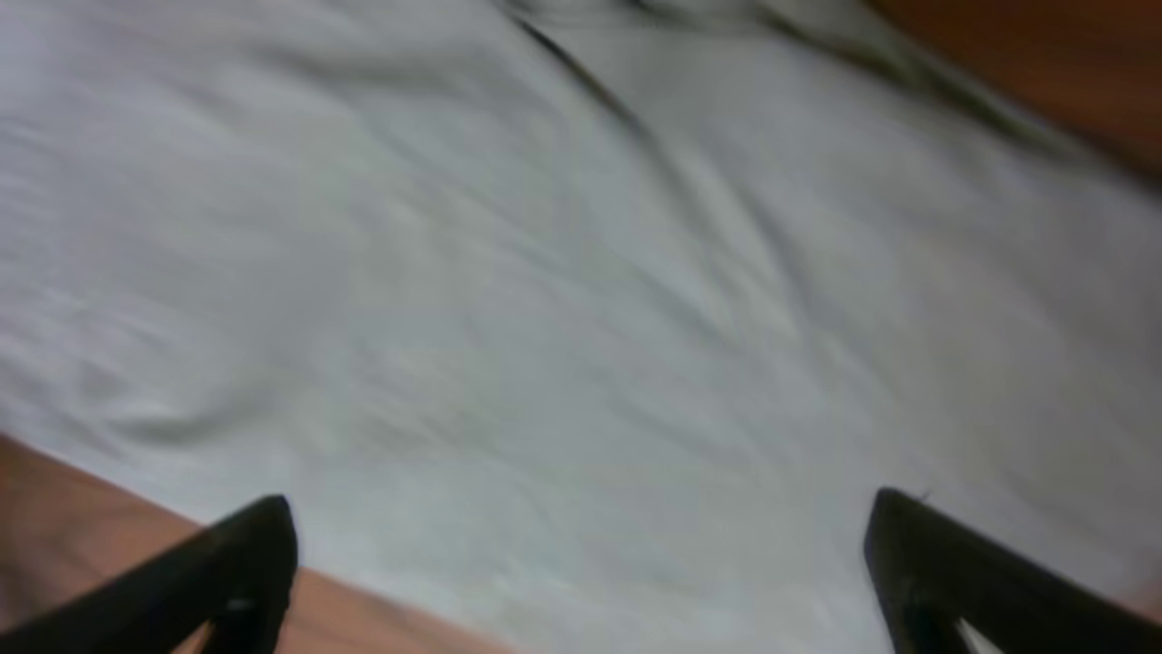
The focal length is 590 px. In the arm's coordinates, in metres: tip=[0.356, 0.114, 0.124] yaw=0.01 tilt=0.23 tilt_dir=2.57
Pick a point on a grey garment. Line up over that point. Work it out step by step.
Grey garment: at (578, 342)
Where the gripper would land: (648, 313)
Error right in the image ≈ -0.027 m
Error up in the image ≈ -0.014 m
Image right, in the arm's axes = (cos(yaw), sin(yaw)) = (cos(0.01), sin(0.01)) = (1.000, 0.010)
Image up, in the arm's axes = (-sin(yaw), cos(yaw)) = (-0.010, 1.000)
Move = error right * image right + error up * image up = -0.027 * (1.000, 0.010) + (-0.014) * (-0.010, 1.000) = (-0.027, -0.014) m
Target = tip + move = (0.356, 0.114) + (-0.027, -0.014) = (0.329, 0.100) m
Distance to move = sqrt((-0.027)^2 + (-0.014)^2) = 0.030 m
Already lined up (within 0.02 m)? 0.030 >= 0.02, so no
